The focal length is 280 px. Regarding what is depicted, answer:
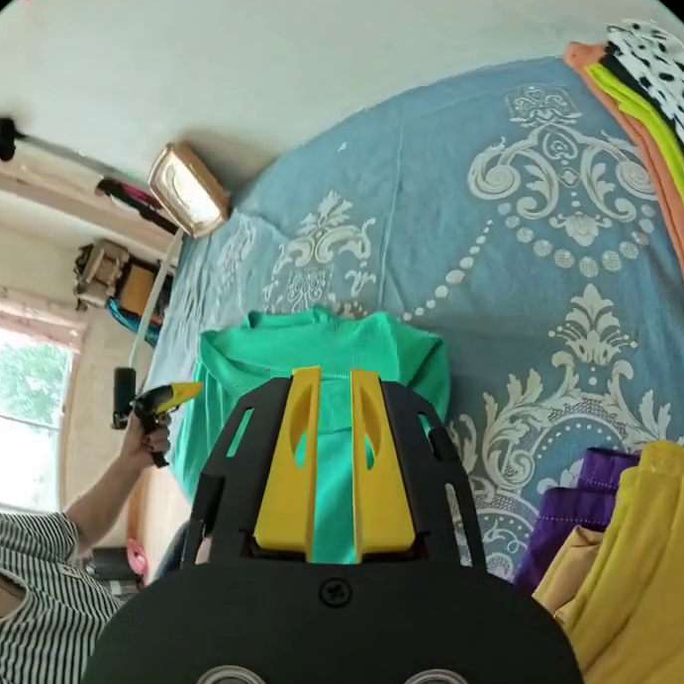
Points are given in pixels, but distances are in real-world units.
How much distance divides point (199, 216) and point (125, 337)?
265.1 centimetres

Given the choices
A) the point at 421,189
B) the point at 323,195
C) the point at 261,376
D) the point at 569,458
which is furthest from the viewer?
the point at 323,195

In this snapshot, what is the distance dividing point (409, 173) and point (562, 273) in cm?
29.0

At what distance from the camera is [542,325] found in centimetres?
21.9

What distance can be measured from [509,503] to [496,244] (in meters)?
0.262

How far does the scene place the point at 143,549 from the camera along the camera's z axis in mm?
2354

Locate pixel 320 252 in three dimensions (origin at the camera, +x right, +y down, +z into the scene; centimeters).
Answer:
(-3.9, -16.1, 49.2)

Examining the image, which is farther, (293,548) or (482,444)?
(482,444)

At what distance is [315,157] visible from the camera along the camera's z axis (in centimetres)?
63.6

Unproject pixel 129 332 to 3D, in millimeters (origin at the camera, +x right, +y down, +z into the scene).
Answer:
(-2559, -199, 2783)

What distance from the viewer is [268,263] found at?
2.011 feet

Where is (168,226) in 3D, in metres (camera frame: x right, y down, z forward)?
(-0.908, -0.642, 1.257)

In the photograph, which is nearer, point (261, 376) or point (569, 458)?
point (569, 458)

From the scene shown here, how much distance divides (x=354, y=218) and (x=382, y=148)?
0.168 meters

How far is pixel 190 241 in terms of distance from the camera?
4.013 feet

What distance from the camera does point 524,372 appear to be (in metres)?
0.218

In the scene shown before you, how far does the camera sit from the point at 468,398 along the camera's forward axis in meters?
0.244

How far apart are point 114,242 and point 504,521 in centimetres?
300.5

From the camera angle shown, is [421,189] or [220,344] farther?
[220,344]

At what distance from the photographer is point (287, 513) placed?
59 mm

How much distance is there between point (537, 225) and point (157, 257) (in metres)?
2.795

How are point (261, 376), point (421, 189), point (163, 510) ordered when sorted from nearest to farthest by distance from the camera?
point (421, 189)
point (261, 376)
point (163, 510)

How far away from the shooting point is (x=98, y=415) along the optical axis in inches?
98.75
